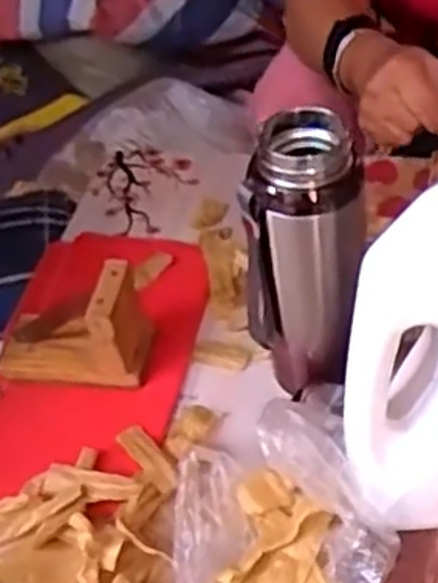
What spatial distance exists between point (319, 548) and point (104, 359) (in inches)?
8.95

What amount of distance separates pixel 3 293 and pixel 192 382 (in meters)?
0.308

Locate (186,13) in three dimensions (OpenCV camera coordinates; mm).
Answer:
(-54, -509, 1773)

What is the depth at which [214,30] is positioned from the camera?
182.2 cm

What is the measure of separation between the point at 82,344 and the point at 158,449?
126mm

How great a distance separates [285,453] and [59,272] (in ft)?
1.221

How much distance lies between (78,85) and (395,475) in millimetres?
1441

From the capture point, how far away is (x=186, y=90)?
49.05 inches

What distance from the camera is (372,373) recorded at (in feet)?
1.531

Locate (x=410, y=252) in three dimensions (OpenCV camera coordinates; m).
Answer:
(0.094, -0.019, 0.434)

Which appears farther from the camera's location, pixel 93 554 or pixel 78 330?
pixel 78 330

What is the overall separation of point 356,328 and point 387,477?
0.108m

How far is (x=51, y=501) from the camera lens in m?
0.614

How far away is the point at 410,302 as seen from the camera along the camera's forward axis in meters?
0.439

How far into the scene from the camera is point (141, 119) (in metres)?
1.265

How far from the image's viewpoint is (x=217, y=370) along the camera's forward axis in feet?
2.272

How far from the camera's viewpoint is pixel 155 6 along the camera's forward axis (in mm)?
1721

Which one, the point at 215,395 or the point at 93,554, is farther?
the point at 215,395

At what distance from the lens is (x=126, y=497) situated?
590mm

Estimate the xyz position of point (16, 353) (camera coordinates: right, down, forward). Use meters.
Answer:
(-0.159, 0.051, 0.720)
